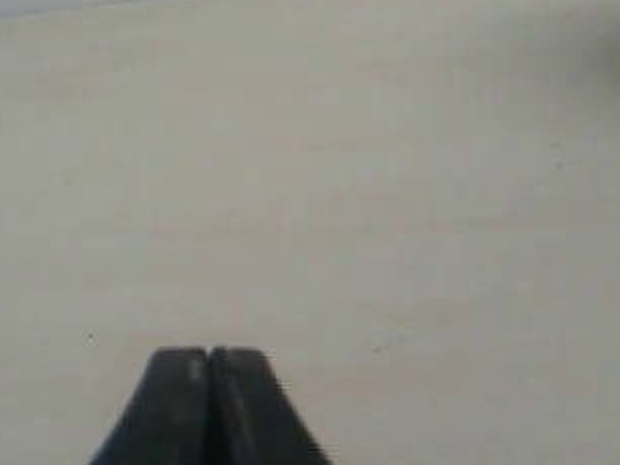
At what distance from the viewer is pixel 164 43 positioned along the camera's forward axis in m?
0.62

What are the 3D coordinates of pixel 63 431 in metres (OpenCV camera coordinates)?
(-0.092, 0.074, 0.368)

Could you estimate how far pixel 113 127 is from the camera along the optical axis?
538 mm

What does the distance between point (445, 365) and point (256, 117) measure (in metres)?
0.20

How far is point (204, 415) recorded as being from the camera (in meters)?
0.10

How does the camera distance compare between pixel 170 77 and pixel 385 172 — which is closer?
pixel 385 172

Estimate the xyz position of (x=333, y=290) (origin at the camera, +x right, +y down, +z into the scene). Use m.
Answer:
(0.009, 0.024, 0.414)

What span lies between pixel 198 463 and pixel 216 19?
0.57m

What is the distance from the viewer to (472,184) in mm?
461

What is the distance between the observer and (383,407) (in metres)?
0.36

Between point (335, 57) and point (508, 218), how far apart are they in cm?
17.7

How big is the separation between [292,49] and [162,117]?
0.10 metres

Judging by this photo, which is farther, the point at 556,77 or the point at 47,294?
the point at 556,77

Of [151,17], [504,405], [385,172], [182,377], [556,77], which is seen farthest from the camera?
[151,17]

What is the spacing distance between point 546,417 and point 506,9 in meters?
0.31

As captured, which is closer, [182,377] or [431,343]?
[182,377]

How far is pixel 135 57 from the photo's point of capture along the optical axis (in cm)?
60.3

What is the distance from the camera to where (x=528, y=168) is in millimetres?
467

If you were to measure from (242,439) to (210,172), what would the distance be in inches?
15.91

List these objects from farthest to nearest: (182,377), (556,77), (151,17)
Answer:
(151,17)
(556,77)
(182,377)

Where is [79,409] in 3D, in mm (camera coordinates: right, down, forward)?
(-87, 67, 376)

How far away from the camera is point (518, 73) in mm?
533

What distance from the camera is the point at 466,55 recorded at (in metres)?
0.56
